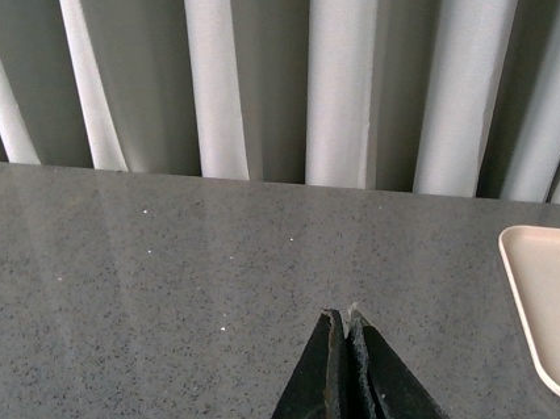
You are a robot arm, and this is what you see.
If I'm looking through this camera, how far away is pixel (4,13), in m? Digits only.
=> 0.572
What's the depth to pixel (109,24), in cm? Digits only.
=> 55.3
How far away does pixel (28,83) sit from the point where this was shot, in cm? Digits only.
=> 62.4
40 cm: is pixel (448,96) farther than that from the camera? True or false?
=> true
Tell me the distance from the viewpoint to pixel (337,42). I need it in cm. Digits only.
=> 53.1
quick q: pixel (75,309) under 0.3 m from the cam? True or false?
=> false
